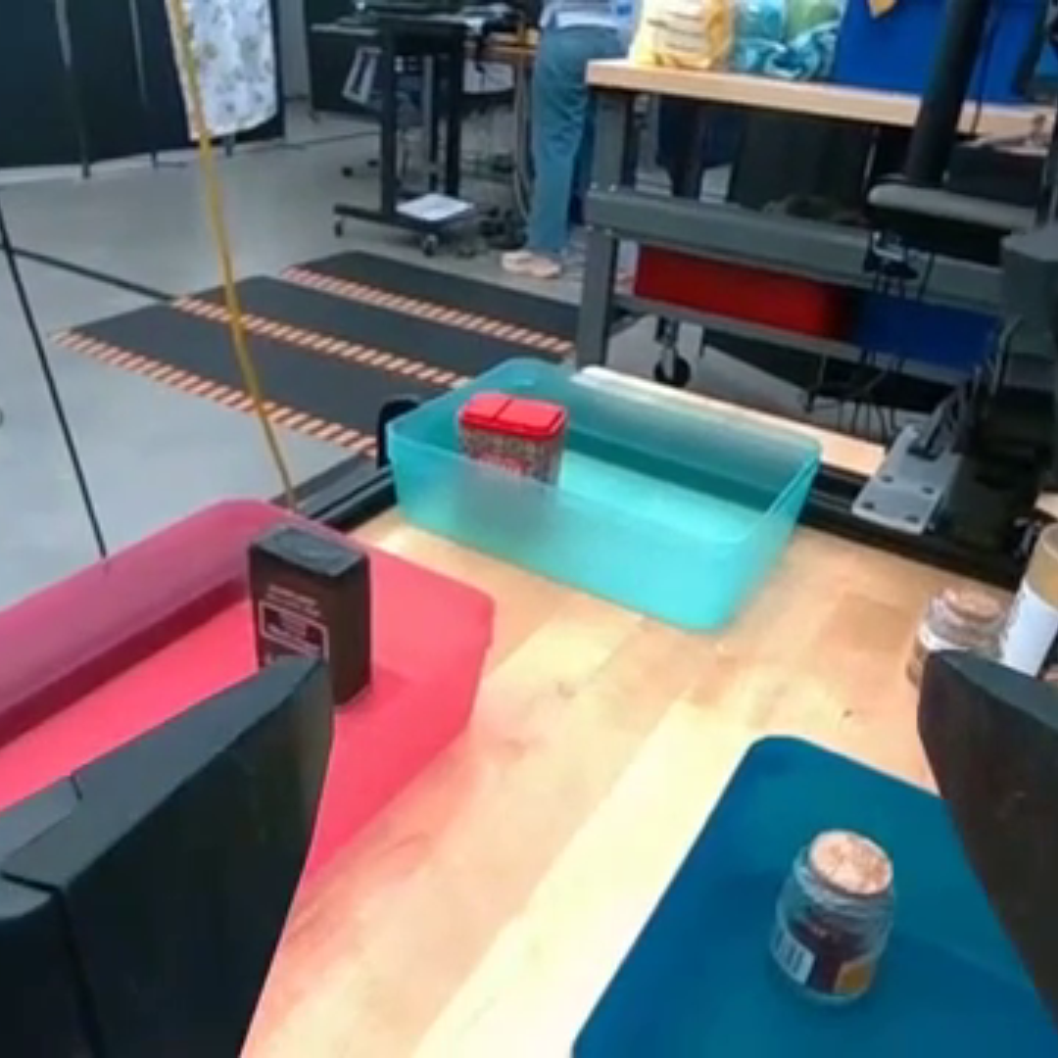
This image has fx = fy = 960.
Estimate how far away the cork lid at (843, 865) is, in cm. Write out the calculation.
Physical span ≈ 3.0 cm
Endpoints: (812, 865), (891, 865)
Span in pixels = 891 - 812 = 79 px
Depth = focal length × physical span / span in pixels = 960 × 3.0 / 79 = 36.5 cm
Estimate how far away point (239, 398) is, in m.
2.955
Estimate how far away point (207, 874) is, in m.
0.082
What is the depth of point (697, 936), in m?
0.386
